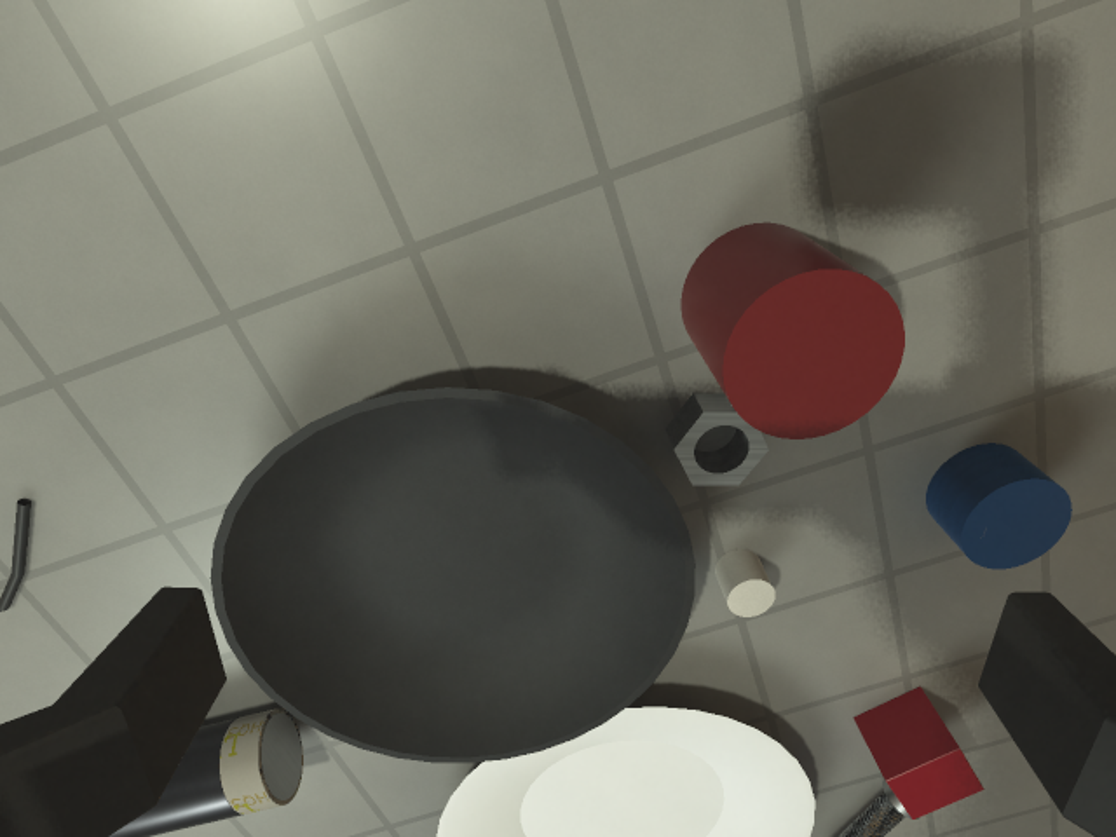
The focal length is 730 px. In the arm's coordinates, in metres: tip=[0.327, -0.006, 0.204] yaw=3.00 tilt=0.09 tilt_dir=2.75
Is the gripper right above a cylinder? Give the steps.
Cylinder: at (790, 330)
Spot straight below the gripper: (545, 297)
Gap right in the picture ≈ 0.055 m
Gap up in the picture ≈ 0.006 m (measured parallel to the ground, though from here the point appears below the landing spot)
Picture right, in the arm's axes = (cos(yaw), sin(yaw)) = (cos(3.00), sin(3.00)) = (-0.990, 0.141)
Picture up, in the arm's axes = (-sin(yaw), cos(yaw)) = (-0.141, -0.990)
Move = gap right × picture right + gap up × picture up = 0.055 × (-0.990, 0.141) + 0.006 × (-0.141, -0.990) = (-0.055, 0.002) m
New position = tip + move = (0.327, -0.006) + (-0.055, 0.002) = (0.272, -0.004) m
Distance to move = √((-0.055)² + 0.002²) = 0.055 m
Lined up (within 0.02 m)? 0.055 ≥ 0.02, so no
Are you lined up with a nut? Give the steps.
Nut: at (728, 455)
Spot straight below the gripper: (545, 297)
Gap right in the picture ≈ 0.057 m
Gap up in the picture ≈ -0.052 m
Picture right, in the arm's axes = (cos(yaw), sin(yaw)) = (cos(3.00), sin(3.00)) = (-0.990, 0.141)
Picture up, in the arm's axes = (-sin(yaw), cos(yaw)) = (-0.141, -0.990)
Move = gap right × picture right + gap up × picture up = 0.057 × (-0.990, 0.141) + (-0.052) × (-0.141, -0.990) = (-0.049, 0.060) m
New position = tip + move = (0.327, -0.006) + (-0.049, 0.060) = (0.278, 0.054) m
Distance to move = √((-0.049)² + 0.060²) = 0.077 m
Lined up (within 0.02 m)? 0.077 ≥ 0.02, so no
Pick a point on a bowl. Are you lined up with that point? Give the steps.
Bowl: at (452, 576)
Spot straight below the gripper: (545, 297)
Gap right in the picture ≈ -0.033 m
Gap up in the picture ≈ -0.097 m
Picture right, in the arm's axes = (cos(yaw), sin(yaw)) = (cos(3.00), sin(3.00)) = (-0.990, 0.141)
Picture up, in the arm's axes = (-sin(yaw), cos(yaw)) = (-0.141, -0.990)
Move = gap right × picture right + gap up × picture up = -0.033 × (-0.990, 0.141) + (-0.097) × (-0.141, -0.990) = (0.046, 0.091) m
New position = tip + move = (0.327, -0.006) + (0.046, 0.091) = (0.373, 0.085) m
Distance to move = √(0.046² + 0.091²) = 0.102 m
Lined up (within 0.02 m)? 0.102 ≥ 0.02, so no
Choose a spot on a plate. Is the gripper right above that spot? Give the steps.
Plate: at (640, 783)
Spot straight below the gripper: (545, 297)
Gap right in the picture ≈ 0.037 m
Gap up in the picture ≈ -0.212 m
Picture right, in the arm's axes = (cos(yaw), sin(yaw)) = (cos(3.00), sin(3.00)) = (-0.990, 0.141)
Picture up, in the arm's axes = (-sin(yaw), cos(yaw)) = (-0.141, -0.990)
Move = gap right × picture right + gap up × picture up = 0.037 × (-0.990, 0.141) + (-0.212) × (-0.141, -0.990) = (-0.007, 0.215) m
New position = tip + move = (0.327, -0.006) + (-0.007, 0.215) = (0.320, 0.209) m
Distance to move = √((-0.007)² + 0.215²) = 0.215 m
Lined up (within 0.02 m)? 0.215 ≥ 0.02, so no
